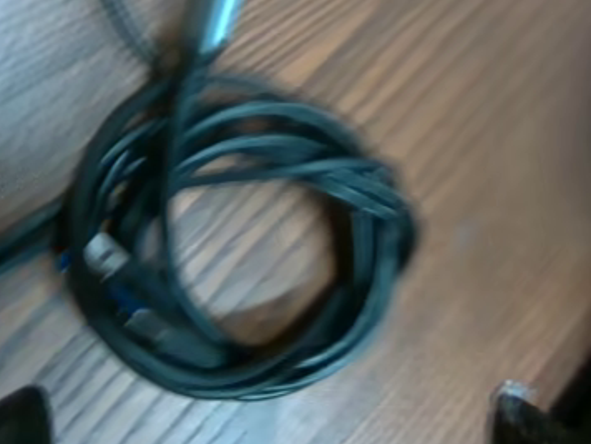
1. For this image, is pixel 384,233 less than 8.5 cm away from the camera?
No.
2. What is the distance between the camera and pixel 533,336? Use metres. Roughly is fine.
It's roughly 0.25 m from the lens.
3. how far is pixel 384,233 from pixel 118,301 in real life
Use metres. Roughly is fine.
The distance is about 0.09 m.
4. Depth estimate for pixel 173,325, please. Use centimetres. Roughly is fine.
Around 16 cm.
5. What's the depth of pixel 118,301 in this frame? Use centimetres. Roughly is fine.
I'd estimate 15 cm.
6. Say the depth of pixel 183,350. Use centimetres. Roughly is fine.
Approximately 16 cm.
